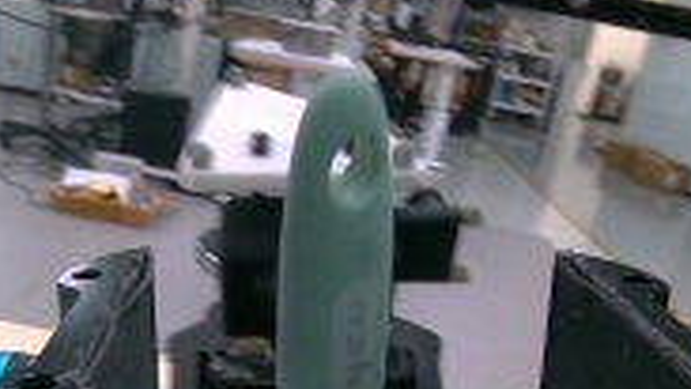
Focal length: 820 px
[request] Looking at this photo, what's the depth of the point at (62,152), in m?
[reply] 3.635
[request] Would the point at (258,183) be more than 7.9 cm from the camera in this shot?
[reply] yes
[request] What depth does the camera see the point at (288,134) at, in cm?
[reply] 19.8
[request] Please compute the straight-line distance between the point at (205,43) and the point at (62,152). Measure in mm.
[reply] 812
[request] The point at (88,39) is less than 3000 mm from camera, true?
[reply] no
